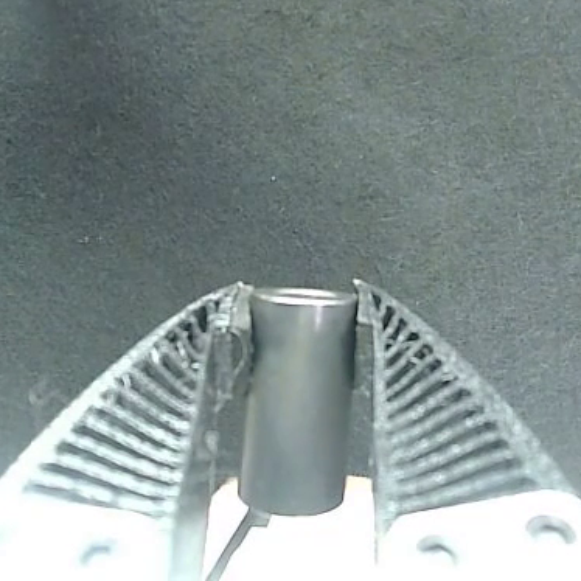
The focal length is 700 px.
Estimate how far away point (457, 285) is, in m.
0.24
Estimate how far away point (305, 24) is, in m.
0.25
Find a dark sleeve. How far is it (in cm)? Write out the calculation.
Position in the image: (297, 403)
Edge pixels: (291, 515), (305, 289)
Size in the image = √((305 - 291)² + (515 - 289)²) = 226 px
True size ≈ 3.9 cm
Distance from the camera = focal length · true size / size in the image = 700 · 3.9 / 226 = 12.1 cm
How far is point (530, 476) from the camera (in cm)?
8.7
